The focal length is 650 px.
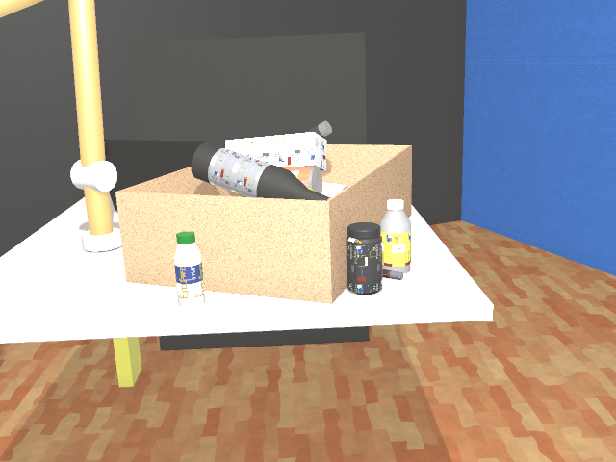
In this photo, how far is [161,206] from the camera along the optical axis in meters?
1.120

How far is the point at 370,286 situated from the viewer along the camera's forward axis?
1.073 m

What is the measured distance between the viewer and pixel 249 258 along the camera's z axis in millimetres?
1083

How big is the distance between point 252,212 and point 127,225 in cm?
25.3

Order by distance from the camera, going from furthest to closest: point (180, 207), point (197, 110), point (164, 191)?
point (197, 110) → point (164, 191) → point (180, 207)

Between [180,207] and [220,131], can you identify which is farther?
[220,131]

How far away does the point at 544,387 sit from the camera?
2.532 meters

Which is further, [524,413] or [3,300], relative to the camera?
[524,413]

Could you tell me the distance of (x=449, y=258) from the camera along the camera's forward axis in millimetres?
1253

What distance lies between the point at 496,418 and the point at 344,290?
58.57 inches

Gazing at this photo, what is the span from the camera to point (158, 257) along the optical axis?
1151 mm

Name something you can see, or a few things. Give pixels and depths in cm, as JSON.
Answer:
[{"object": "box", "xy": [284, 149], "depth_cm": 139.5}, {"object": "bottle", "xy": [396, 238], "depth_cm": 115.6}, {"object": "jar", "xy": [364, 258], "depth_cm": 106.0}]

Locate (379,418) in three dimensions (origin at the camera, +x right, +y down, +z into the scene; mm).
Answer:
(260, 681, 2364)

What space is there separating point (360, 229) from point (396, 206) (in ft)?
0.416

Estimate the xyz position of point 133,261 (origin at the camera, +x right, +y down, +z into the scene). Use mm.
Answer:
(-317, 55, 1173)

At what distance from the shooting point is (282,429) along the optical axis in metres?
2.314

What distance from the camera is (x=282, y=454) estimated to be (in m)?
2.170

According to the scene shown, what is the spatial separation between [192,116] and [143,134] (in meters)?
0.220
